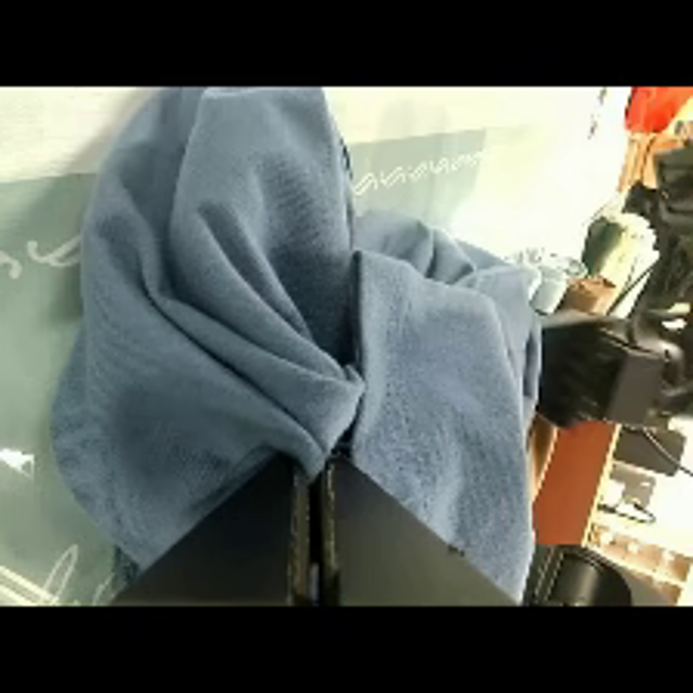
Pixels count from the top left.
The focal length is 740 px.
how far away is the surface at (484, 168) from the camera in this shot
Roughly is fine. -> Approximately 52cm.
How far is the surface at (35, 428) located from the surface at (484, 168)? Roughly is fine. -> Approximately 40cm.
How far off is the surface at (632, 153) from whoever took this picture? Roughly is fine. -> Approximately 134cm.
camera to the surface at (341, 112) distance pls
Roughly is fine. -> Approximately 31cm.
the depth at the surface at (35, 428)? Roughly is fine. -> Approximately 20cm.
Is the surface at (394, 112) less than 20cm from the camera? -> No.
